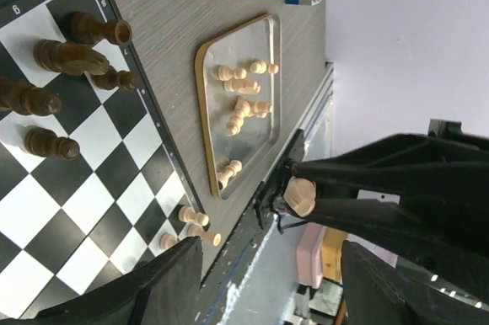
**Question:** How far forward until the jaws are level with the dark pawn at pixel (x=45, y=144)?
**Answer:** 6.4 cm or so.

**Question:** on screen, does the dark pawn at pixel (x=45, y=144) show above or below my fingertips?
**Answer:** In the image, the dark pawn at pixel (x=45, y=144) is above the fingertips.

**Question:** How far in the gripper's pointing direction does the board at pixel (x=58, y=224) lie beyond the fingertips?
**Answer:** Estimated 5.0 cm.

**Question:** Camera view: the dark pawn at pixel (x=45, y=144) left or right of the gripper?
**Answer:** Left.

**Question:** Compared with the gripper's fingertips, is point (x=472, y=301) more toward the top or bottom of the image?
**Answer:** Point (x=472, y=301) is closer to the bottom edge than the gripper's fingertips.

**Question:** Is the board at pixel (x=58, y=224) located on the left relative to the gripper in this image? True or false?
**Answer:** true

